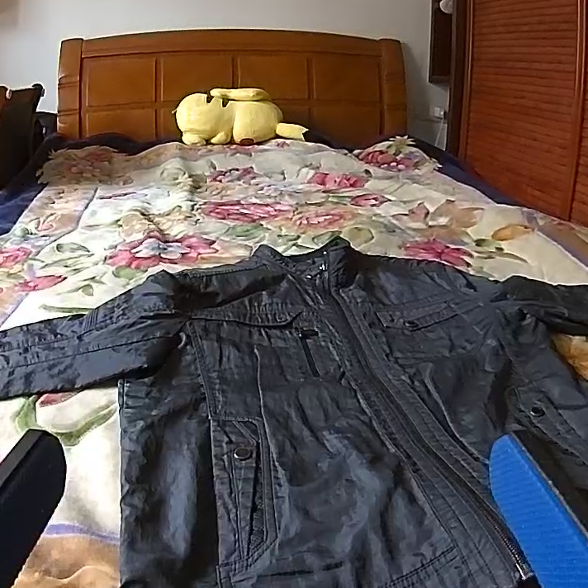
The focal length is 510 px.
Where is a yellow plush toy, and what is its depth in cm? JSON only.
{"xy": [217, 117], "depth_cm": 173.0}
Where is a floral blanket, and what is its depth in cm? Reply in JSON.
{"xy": [89, 199], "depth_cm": 130.3}
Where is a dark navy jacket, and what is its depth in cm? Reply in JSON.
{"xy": [314, 411], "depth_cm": 48.0}
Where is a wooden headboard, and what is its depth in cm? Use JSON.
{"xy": [332, 83], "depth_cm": 196.9}
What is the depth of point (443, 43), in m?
1.898
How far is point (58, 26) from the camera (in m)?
1.774
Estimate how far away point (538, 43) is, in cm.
121.8
